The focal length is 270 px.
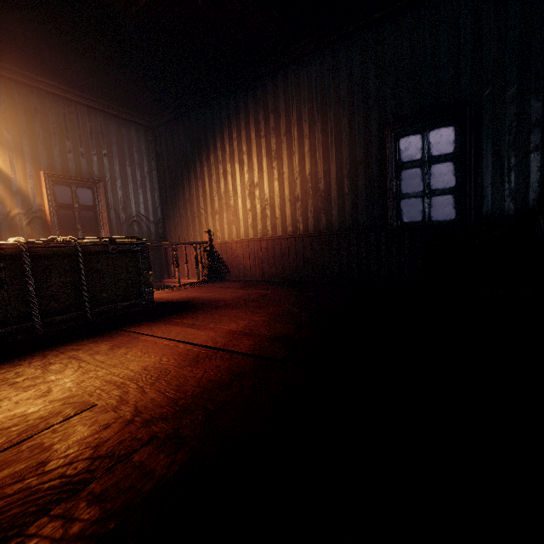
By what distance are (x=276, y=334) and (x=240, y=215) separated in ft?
12.8

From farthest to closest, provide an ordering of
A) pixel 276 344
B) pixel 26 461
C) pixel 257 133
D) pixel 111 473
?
1. pixel 257 133
2. pixel 276 344
3. pixel 26 461
4. pixel 111 473

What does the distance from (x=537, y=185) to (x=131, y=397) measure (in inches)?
180

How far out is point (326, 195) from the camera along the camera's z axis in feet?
15.1

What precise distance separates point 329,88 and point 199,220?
368 centimetres

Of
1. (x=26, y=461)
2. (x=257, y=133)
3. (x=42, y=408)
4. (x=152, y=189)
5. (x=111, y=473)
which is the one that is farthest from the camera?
(x=152, y=189)

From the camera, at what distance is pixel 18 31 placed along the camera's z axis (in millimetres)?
3840

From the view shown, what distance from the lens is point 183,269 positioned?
675 cm

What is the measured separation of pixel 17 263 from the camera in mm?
2525

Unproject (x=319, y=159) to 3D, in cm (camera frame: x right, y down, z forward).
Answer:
(80, -190, 459)

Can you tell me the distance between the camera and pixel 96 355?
1.98 metres

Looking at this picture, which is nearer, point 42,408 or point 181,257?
point 42,408

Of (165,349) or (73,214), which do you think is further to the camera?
(73,214)

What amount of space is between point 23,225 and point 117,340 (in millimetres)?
4091

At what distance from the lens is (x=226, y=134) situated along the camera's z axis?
5570mm

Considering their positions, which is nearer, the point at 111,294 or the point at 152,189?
the point at 111,294

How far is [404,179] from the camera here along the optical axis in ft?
44.2

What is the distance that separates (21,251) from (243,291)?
2.64m

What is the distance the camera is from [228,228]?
585 cm

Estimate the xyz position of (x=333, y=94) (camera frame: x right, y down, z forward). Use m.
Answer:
(0.98, -2.82, 4.33)

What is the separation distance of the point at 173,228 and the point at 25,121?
3.15 m

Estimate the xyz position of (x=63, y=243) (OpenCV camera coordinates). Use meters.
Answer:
(-2.15, -0.29, 2.80)

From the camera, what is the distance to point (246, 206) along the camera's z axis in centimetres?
552
